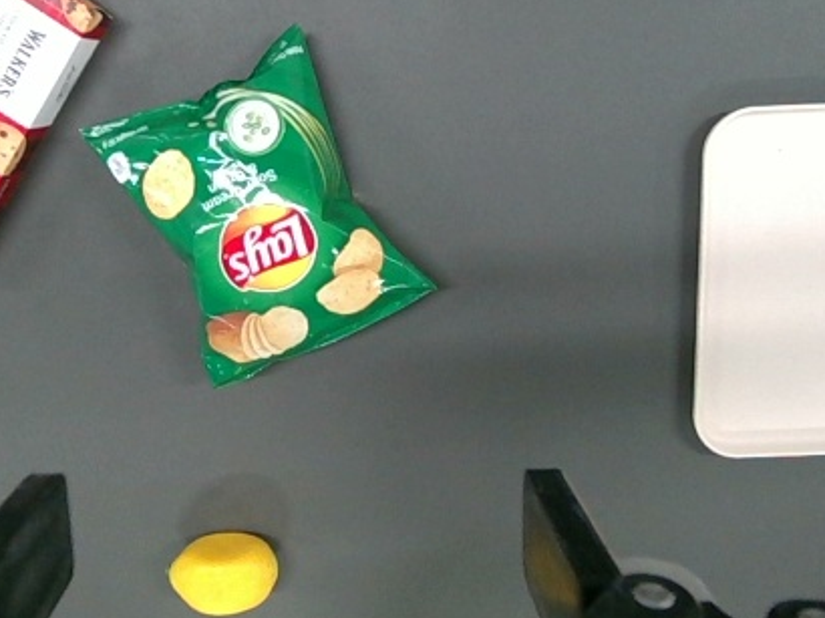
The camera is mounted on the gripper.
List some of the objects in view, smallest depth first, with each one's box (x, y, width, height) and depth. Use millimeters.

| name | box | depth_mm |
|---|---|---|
| green chip bag | [82, 26, 353, 358] | 493 |
| yellow lemon | [169, 531, 109, 85] | 555 |

